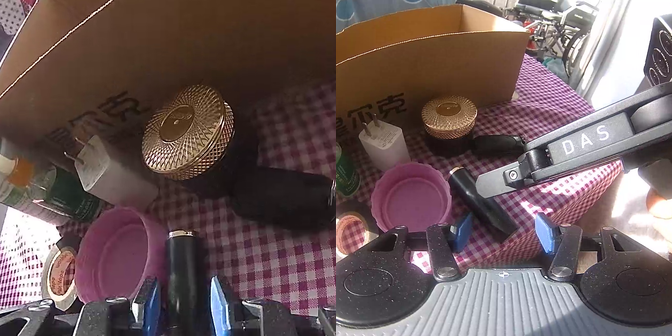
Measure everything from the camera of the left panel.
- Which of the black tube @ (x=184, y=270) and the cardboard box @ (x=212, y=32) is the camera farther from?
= cardboard box
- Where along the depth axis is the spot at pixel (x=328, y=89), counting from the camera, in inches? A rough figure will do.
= 7
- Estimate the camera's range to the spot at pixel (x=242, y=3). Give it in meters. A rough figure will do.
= 0.15
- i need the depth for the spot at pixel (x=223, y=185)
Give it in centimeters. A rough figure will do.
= 19
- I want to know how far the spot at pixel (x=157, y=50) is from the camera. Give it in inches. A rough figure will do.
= 7
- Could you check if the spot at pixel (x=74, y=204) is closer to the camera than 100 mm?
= No.
